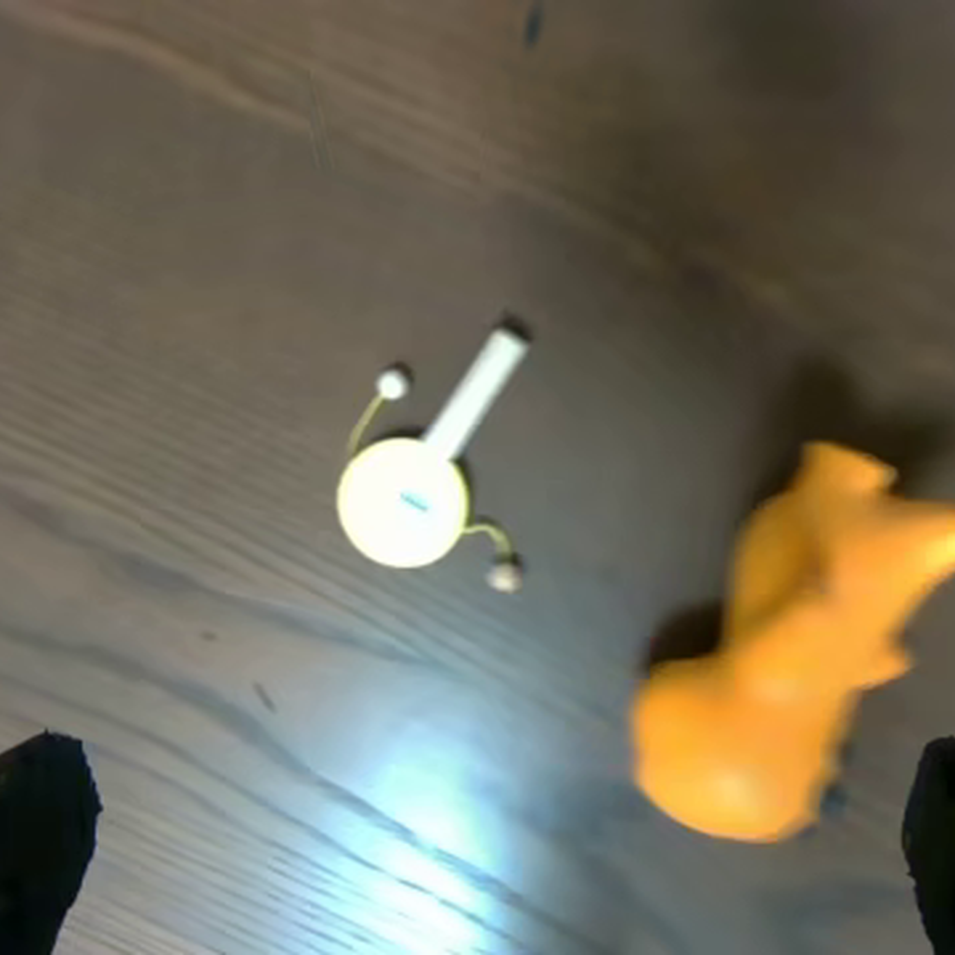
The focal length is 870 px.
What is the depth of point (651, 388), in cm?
34.1
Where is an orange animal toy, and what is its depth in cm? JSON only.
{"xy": [847, 553], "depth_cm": 27.3}
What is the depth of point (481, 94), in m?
0.348
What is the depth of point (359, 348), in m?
0.350
